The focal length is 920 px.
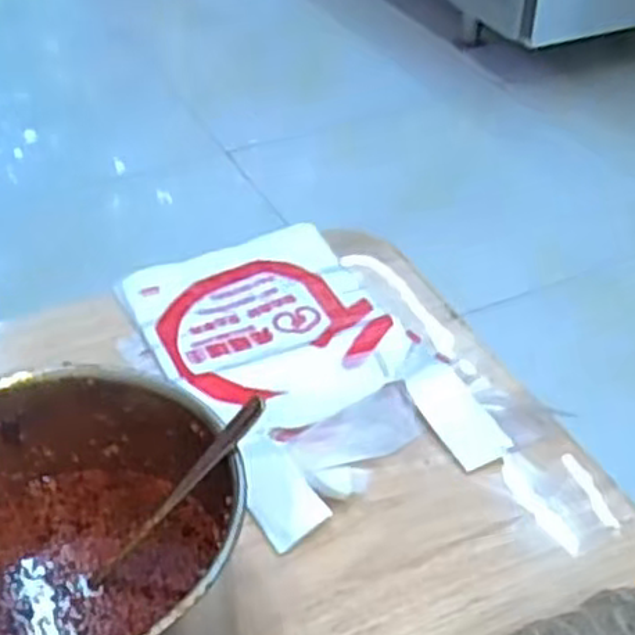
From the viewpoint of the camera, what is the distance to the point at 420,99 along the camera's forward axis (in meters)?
2.529

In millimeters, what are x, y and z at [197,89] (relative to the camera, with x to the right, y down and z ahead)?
(-324, -612, 2532)

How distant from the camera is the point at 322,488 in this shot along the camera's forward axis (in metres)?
0.485

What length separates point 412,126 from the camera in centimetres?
246.6

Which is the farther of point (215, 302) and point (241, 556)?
point (215, 302)

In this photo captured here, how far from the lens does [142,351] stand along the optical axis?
588mm

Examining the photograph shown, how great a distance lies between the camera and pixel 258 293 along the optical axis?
0.623m

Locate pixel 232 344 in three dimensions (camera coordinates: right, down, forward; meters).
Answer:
(-0.054, 0.017, 0.586)

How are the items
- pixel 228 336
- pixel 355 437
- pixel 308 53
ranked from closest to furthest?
pixel 355 437 < pixel 228 336 < pixel 308 53

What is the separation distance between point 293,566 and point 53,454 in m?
0.133

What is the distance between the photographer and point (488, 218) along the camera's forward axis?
2.143m

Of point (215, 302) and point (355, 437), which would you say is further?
point (215, 302)

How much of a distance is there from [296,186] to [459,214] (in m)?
0.396

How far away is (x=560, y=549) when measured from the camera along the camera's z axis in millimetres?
466

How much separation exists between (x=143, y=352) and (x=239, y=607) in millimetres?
200

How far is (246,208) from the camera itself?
2.243 m

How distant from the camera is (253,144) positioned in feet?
7.539

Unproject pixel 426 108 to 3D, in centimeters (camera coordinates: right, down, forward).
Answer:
(29.1, -55.4, 250.3)

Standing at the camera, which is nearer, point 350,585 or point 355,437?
point 350,585

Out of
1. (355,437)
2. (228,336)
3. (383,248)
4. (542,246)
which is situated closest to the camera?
(355,437)

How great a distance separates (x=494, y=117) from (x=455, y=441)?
2072 mm

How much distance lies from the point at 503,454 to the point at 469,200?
1734mm

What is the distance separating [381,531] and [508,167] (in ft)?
6.288
